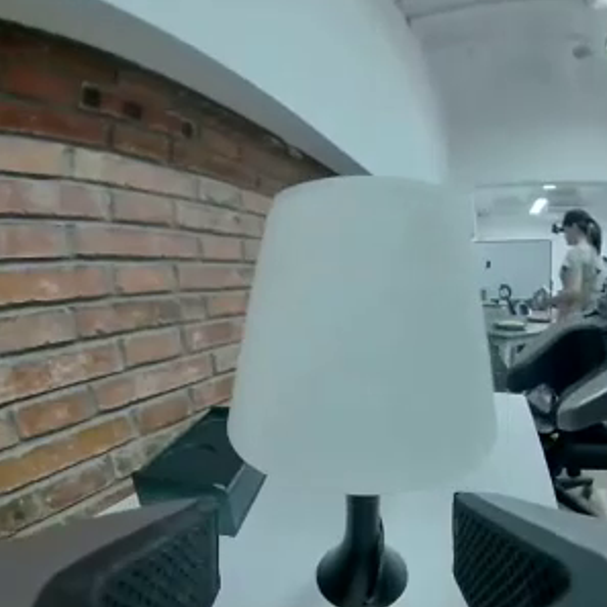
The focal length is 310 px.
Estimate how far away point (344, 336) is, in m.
0.17
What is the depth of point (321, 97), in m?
0.66
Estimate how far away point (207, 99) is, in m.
0.52
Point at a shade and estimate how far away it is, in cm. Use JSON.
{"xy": [364, 385], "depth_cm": 16.4}
